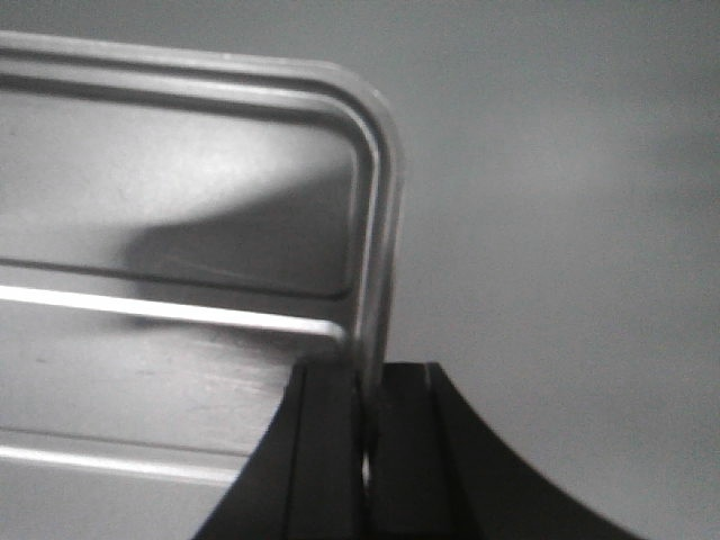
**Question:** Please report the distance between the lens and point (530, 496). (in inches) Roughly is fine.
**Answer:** The depth is 3 inches.

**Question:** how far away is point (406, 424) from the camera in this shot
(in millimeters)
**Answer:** 93 millimeters, roughly.

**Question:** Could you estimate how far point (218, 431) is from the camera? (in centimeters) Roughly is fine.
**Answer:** Somewhere near 14 centimeters.

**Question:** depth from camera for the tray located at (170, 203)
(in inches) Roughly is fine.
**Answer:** 5 inches or so.

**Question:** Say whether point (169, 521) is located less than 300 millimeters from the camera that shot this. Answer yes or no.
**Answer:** Yes

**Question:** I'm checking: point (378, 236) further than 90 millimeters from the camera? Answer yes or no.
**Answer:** Yes

